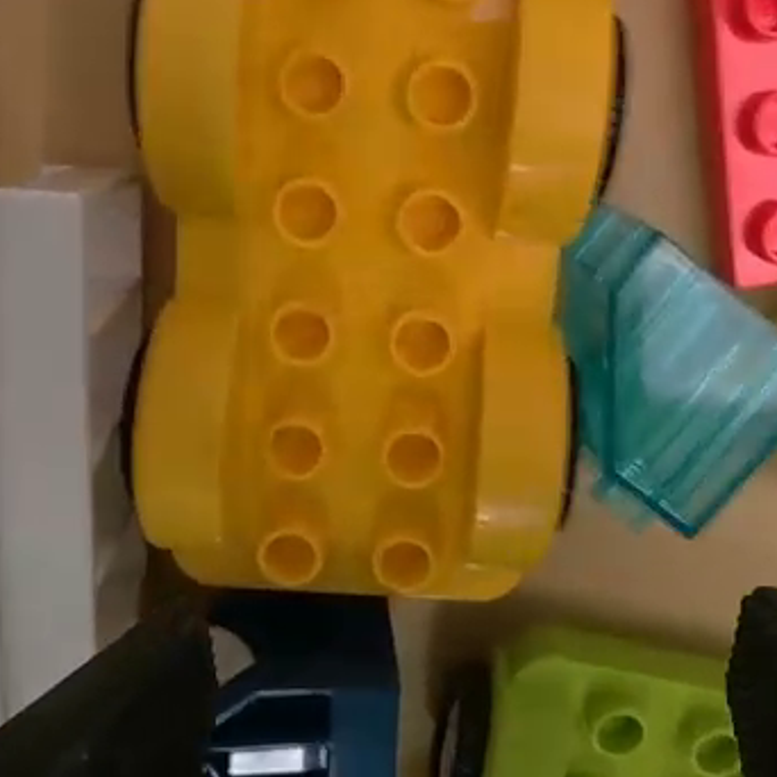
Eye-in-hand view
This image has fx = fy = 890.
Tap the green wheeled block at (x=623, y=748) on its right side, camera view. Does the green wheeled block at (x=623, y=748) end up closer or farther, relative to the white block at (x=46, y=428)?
closer
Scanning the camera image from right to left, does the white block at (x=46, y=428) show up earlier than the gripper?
no
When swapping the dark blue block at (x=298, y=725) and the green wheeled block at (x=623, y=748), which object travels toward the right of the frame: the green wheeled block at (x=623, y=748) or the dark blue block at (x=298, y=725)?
the dark blue block
